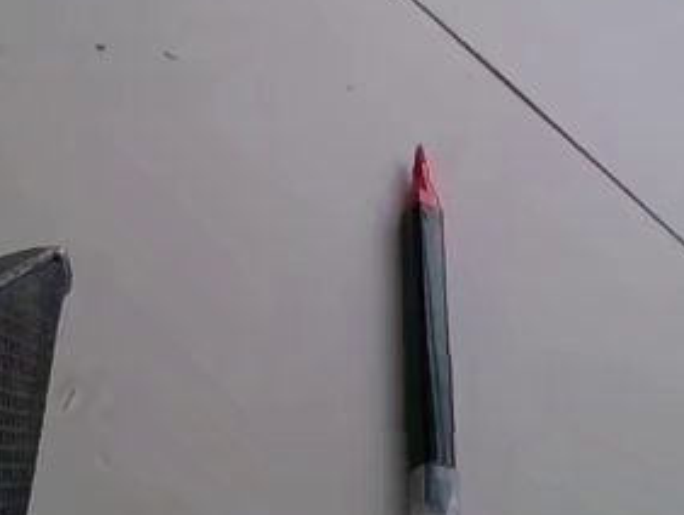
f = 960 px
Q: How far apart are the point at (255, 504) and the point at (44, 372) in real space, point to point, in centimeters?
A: 12.3
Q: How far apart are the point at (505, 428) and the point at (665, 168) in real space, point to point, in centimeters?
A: 14.1
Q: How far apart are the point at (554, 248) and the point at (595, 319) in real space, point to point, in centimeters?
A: 2.6
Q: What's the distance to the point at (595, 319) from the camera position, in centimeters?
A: 28.5
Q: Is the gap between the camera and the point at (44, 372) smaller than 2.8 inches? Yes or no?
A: no
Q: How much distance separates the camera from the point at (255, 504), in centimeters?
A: 21.0
